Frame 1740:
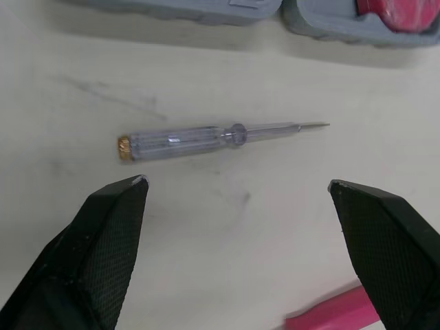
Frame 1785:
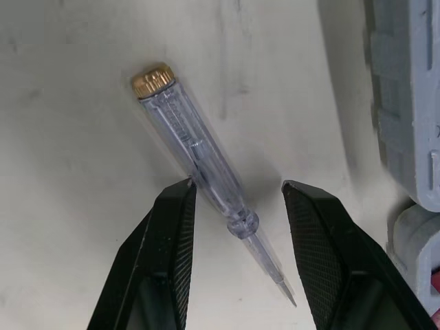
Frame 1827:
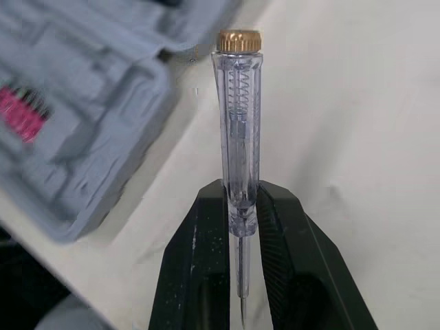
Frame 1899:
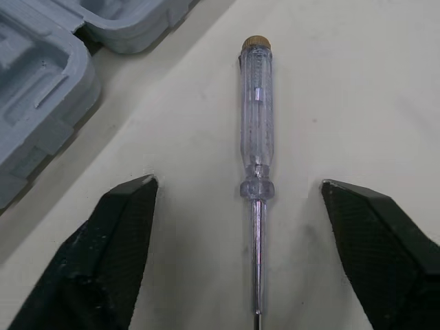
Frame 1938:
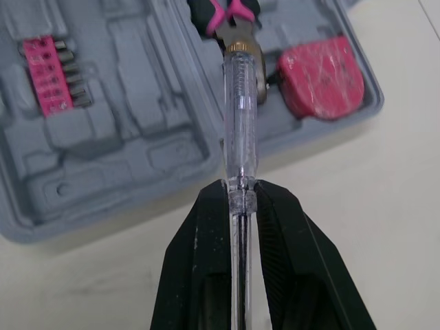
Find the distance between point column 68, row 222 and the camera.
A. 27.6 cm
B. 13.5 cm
B
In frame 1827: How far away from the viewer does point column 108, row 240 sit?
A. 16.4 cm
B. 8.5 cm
A
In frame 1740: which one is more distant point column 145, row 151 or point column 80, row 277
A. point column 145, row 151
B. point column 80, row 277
A
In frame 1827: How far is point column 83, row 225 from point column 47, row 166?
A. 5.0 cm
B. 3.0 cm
A
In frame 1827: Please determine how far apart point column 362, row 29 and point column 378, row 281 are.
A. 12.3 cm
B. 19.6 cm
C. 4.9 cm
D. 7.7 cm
A
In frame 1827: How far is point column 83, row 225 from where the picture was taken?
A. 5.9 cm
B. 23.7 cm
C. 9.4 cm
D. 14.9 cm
D
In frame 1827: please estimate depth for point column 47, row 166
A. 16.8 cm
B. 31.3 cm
A
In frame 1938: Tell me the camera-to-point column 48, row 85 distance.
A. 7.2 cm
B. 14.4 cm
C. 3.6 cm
B
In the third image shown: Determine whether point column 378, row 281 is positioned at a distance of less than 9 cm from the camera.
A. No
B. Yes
A
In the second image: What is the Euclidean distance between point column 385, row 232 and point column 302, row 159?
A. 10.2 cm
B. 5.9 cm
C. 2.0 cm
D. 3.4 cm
B
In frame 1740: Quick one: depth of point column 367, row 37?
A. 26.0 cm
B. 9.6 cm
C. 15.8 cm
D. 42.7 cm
C
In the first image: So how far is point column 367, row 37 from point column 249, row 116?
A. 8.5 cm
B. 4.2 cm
A
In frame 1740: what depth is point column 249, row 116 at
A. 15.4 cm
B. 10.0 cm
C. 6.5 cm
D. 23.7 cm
A
